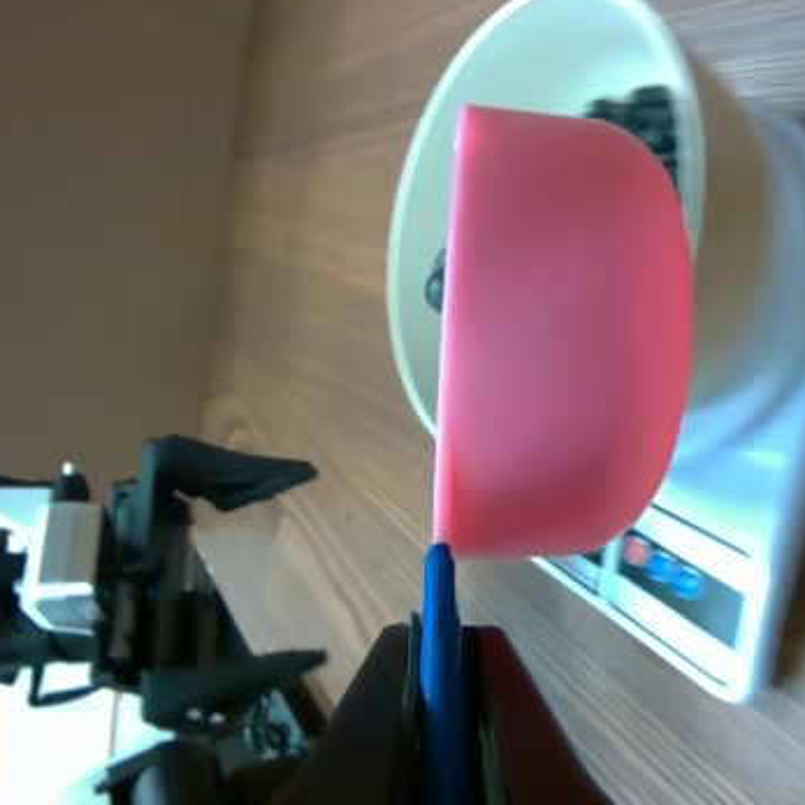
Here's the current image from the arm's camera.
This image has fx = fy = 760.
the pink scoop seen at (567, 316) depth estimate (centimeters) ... 11
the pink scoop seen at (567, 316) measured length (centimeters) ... 7
